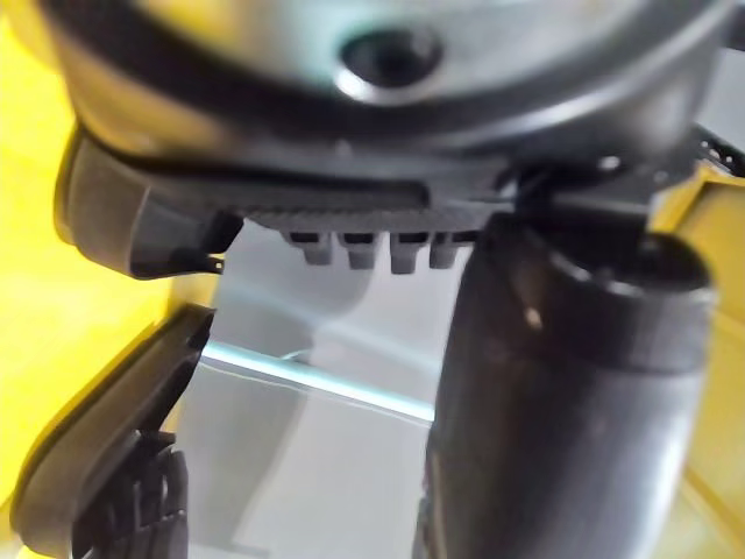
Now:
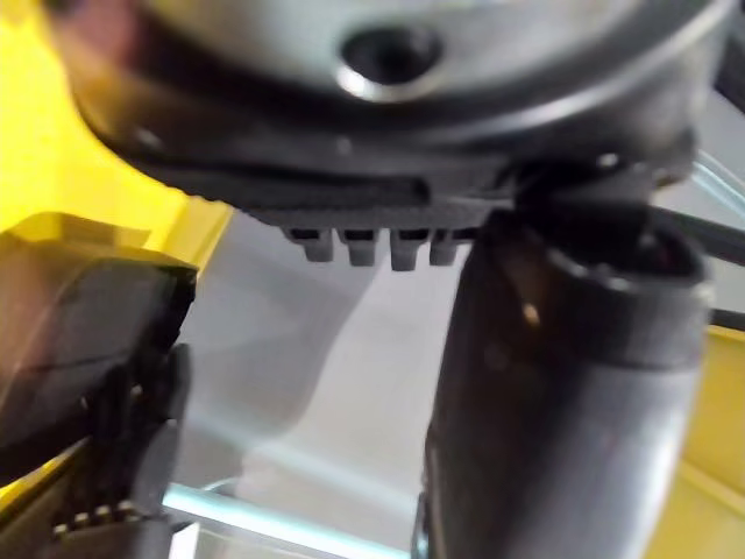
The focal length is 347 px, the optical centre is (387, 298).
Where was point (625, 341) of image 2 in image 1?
on the gripper
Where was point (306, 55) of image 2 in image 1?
moved
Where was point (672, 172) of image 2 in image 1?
on the gripper
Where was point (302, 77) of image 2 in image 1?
moved
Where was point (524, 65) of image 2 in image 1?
moved
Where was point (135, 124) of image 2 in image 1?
moved
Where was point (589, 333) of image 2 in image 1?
on the gripper
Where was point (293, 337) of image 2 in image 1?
hidden
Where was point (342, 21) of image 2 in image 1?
moved
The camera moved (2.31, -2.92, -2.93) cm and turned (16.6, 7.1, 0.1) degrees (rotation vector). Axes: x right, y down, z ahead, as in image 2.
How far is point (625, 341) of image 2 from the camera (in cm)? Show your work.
Same point in image 1: it moves with the camera, so can't triangulate
Depth by eye ≈ 4.4 cm
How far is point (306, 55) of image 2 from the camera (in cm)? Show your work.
Same point in image 1: it moved, so can't triangulate
Depth by eye ≈ 4.4 cm
